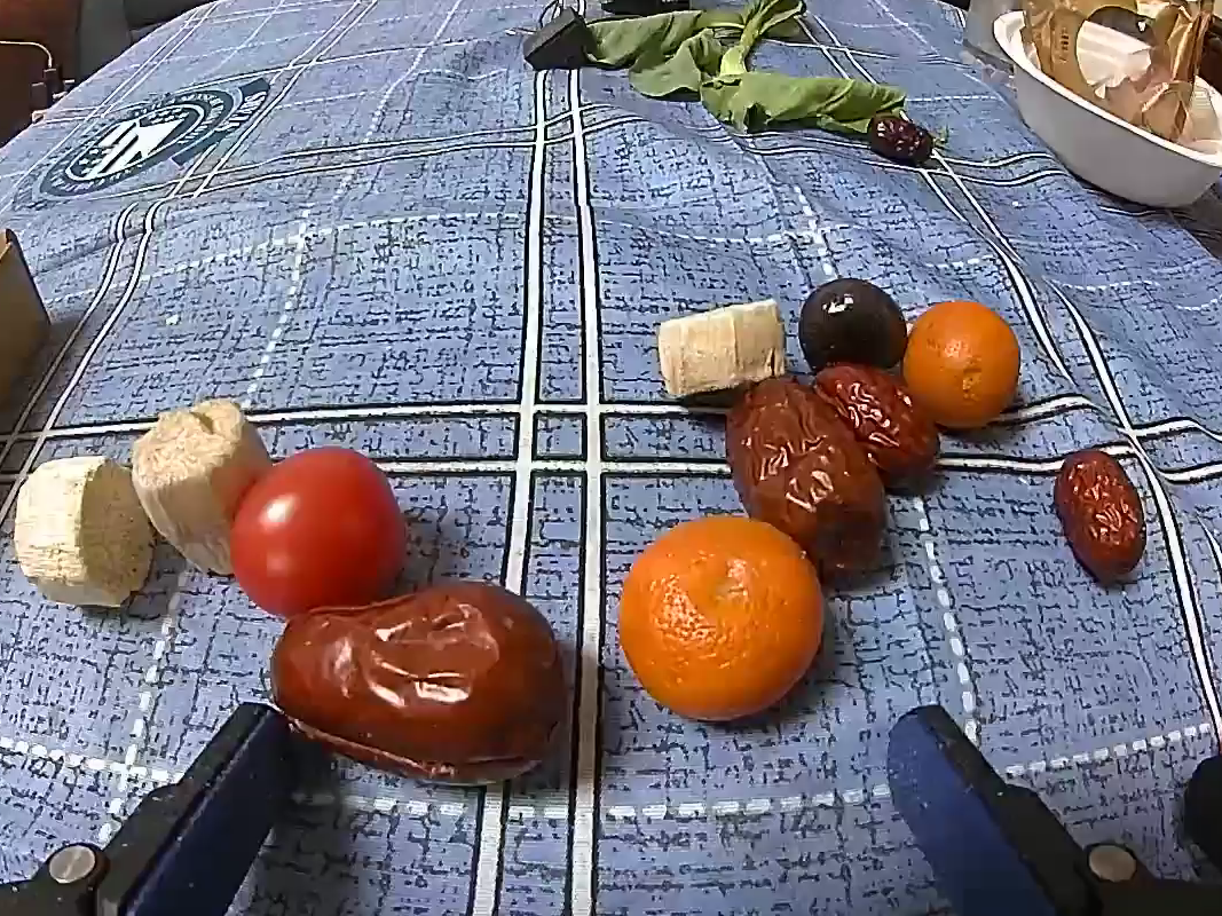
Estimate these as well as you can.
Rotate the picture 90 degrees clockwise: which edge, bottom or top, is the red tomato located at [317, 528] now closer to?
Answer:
Top
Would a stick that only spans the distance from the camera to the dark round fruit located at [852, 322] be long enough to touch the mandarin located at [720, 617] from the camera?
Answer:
Yes
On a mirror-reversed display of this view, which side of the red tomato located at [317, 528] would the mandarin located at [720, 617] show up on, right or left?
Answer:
Left
